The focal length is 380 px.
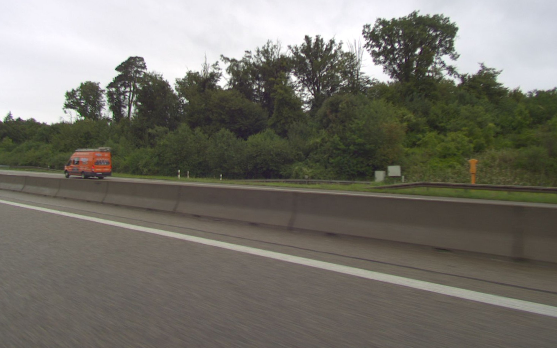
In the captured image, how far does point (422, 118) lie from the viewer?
5544 cm

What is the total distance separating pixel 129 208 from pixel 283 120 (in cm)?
5453

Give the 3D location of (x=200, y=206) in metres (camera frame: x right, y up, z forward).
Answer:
(-2.12, -0.84, 10.12)

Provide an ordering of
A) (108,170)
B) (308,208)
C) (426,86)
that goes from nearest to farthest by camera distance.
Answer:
(308,208)
(108,170)
(426,86)

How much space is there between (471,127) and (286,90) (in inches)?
1180

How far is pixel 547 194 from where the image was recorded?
66.7ft

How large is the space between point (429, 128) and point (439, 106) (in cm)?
426

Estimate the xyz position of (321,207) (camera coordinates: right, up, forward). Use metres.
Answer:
(0.86, -0.67, 7.98)

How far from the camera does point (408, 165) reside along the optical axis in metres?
46.3

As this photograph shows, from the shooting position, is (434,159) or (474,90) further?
(474,90)

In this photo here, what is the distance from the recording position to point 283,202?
8562 mm

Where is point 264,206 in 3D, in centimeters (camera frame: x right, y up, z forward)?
(-33, -72, 881)

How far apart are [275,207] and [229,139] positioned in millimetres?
43779

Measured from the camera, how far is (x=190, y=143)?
56159 mm

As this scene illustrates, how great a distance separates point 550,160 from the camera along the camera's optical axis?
43805 mm

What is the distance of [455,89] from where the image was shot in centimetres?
7556

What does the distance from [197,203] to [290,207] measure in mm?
3099

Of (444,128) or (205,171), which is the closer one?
(205,171)

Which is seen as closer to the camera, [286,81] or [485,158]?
[485,158]

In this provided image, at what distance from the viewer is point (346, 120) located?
4793cm

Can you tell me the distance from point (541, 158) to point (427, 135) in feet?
37.4

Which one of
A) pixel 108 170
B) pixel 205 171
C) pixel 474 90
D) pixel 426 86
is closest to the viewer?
pixel 108 170

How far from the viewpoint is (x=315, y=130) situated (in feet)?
177
